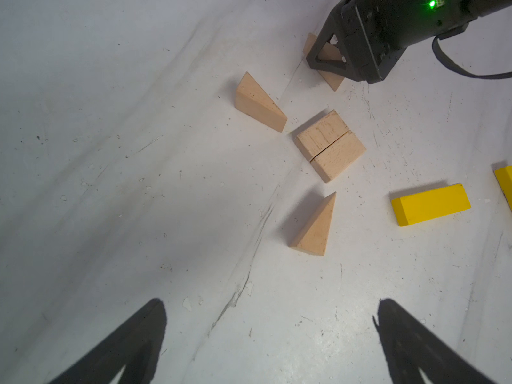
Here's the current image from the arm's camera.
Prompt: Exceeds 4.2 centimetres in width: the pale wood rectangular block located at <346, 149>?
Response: No.

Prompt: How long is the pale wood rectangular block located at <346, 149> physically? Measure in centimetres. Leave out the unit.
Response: 6.1

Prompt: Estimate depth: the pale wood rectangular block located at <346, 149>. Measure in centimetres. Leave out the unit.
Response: 24.1

